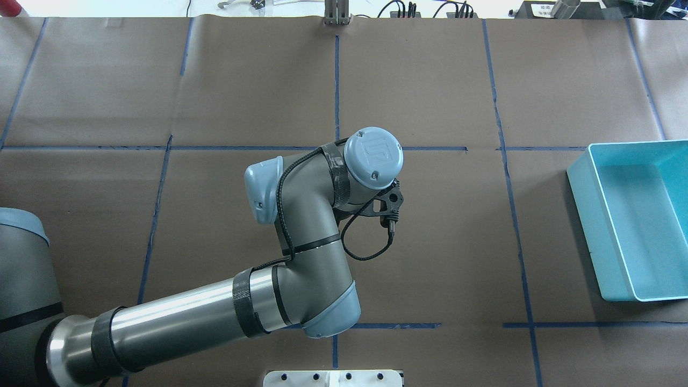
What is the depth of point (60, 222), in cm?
82.5
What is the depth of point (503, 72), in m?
0.980
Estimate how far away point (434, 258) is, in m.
0.805
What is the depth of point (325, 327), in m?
0.433
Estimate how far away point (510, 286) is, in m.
0.789
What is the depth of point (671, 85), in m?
0.974
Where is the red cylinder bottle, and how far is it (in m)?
(8, 8), 1.141 m
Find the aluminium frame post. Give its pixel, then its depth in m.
(336, 12), 0.991 m
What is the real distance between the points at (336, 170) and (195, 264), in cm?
49.0
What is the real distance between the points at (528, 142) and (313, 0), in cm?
79.2
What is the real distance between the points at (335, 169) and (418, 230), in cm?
42.3
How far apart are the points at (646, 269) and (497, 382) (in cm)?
40.8
